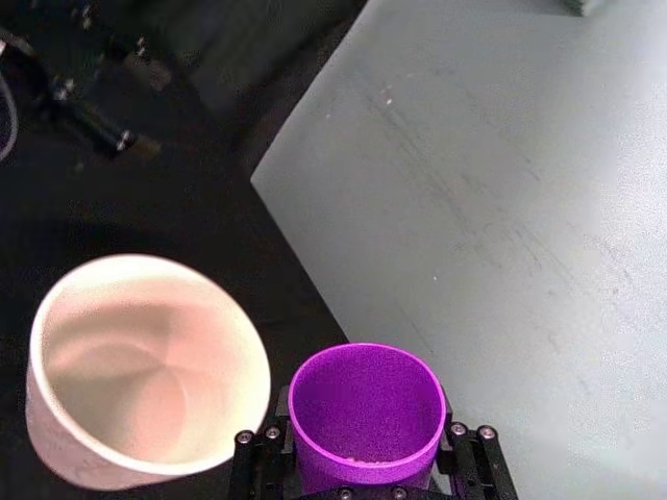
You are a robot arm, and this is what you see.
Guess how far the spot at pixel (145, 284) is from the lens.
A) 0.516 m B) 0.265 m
B
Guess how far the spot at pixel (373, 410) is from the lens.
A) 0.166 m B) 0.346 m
A
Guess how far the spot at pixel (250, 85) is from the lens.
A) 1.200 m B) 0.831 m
B
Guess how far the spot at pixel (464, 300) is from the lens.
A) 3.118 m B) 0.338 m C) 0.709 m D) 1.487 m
C
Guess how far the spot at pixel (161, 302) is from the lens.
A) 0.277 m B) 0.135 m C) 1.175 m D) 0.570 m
A
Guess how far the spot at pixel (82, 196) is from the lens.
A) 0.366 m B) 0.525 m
A
